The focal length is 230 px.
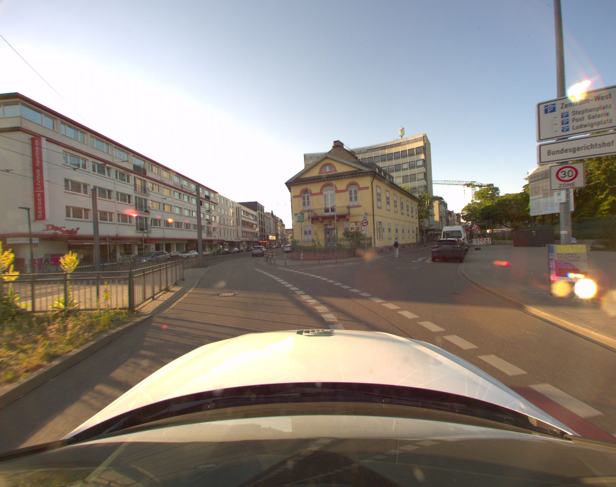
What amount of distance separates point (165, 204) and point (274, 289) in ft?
136

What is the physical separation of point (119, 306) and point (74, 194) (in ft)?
98.3

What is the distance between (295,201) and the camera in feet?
92.3

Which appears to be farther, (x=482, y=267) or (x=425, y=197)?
(x=425, y=197)

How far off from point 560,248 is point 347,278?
71.2 feet

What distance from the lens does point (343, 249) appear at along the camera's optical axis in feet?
69.2

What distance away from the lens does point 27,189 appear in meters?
20.8

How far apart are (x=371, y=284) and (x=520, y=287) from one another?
4.06m

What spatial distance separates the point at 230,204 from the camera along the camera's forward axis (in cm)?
6995

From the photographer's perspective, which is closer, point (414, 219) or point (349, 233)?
point (349, 233)

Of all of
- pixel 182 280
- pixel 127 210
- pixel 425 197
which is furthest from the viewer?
pixel 425 197

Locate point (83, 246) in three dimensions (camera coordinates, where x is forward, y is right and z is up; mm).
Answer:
(25692, -25464, -494)

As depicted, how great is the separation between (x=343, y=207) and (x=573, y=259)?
18032 millimetres

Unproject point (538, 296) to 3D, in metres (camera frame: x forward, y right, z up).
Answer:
(5.39, 5.30, -1.26)

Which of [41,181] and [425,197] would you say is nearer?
[41,181]

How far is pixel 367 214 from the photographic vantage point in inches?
1002

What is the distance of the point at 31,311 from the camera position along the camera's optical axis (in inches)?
207

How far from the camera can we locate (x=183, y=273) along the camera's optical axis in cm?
1063

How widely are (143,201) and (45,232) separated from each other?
46.7 feet

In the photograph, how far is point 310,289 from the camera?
24.5 ft

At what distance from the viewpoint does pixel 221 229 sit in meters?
62.7

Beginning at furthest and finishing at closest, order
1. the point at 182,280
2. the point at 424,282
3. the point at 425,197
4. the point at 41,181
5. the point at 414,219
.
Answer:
the point at 425,197 > the point at 414,219 > the point at 41,181 > the point at 182,280 > the point at 424,282

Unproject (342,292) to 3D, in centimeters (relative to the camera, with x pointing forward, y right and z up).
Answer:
(691, 90, -149)
